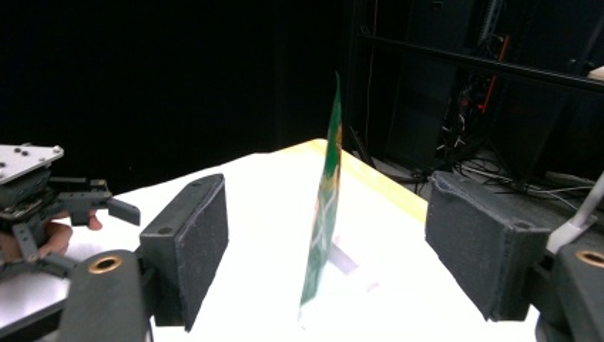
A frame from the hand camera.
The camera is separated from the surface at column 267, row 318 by 1.1 feet.
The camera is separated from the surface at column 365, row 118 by 5.9 feet.
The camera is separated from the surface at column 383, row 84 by 5.5 feet.
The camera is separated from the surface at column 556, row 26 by 4.3 feet.
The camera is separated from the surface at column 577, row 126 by 4.9 feet.
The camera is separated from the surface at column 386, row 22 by 5.0 feet.
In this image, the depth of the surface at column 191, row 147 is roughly 4.6 feet.
